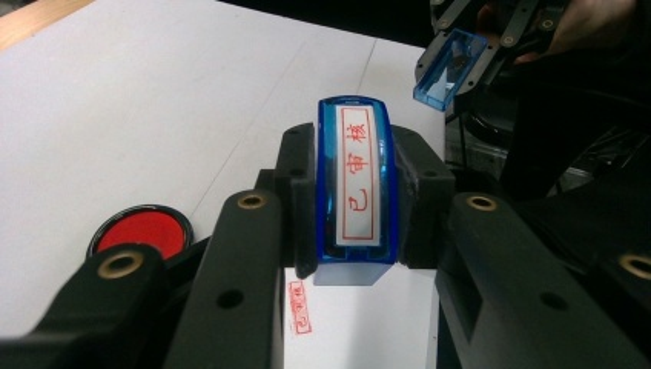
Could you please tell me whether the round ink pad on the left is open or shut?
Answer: It is open.
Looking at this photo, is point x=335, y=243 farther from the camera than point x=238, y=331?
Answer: yes
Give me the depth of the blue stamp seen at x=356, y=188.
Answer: 93 mm
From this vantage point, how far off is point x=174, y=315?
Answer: 64 mm
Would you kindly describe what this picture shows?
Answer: A black gripper holds a blue stamp with red Chinese characters on its label above paper bearing a red imprint, with a round red ink pad to the left and another gripper holding a clear blue cap at the upper right.
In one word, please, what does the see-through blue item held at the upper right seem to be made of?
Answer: Plastic
